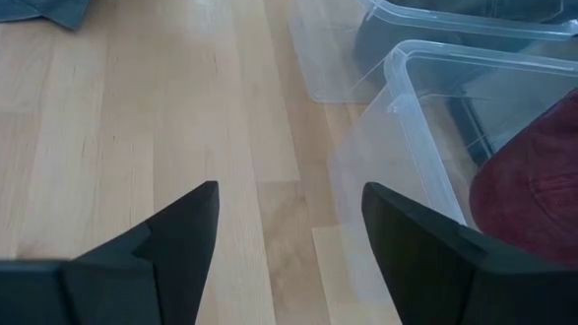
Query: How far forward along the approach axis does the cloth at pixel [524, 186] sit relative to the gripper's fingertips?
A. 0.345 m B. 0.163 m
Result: B
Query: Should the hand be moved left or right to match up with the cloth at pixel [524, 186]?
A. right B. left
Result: A
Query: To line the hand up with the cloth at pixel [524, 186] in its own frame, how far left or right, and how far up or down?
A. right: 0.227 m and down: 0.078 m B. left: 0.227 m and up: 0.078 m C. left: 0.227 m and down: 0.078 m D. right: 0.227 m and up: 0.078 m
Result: A
